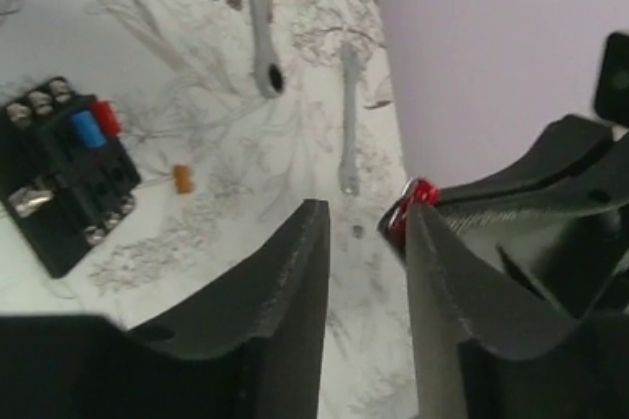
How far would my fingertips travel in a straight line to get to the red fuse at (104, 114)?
Roughly 0.229 m.
